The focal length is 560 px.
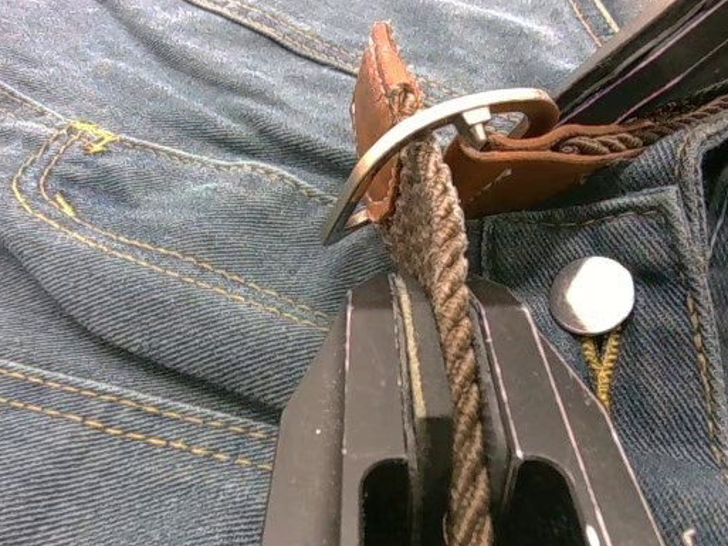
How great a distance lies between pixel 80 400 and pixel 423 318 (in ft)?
0.230

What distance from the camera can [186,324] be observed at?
10.7cm

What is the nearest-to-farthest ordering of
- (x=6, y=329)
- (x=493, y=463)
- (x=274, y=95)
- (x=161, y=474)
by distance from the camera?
(x=493, y=463) → (x=161, y=474) → (x=6, y=329) → (x=274, y=95)

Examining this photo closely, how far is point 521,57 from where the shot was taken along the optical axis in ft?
0.645

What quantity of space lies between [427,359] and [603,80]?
7.1 cm

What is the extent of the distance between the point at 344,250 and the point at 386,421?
6.6 cm

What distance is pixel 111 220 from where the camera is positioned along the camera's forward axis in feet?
0.432

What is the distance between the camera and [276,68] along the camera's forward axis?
0.670 ft

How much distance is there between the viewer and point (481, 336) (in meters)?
0.069

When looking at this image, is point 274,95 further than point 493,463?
Yes

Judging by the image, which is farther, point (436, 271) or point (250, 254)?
point (250, 254)

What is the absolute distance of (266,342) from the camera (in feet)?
0.346

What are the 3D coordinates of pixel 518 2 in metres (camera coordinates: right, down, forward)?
(0.063, -0.110, 0.227)

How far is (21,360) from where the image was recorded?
0.114m

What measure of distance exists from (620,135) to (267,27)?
160 mm

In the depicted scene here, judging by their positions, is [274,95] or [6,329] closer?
[6,329]

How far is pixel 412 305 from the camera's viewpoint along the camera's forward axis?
0.075 metres

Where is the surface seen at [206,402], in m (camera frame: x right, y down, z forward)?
(-0.028, 0.023, 0.103)

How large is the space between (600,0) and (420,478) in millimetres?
221

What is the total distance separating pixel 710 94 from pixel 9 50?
21.5 cm

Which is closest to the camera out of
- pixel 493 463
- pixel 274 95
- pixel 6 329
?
pixel 493 463

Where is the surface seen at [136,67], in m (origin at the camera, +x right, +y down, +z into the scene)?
(-0.080, -0.073, 0.204)

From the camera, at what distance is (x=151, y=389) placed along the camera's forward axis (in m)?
0.105
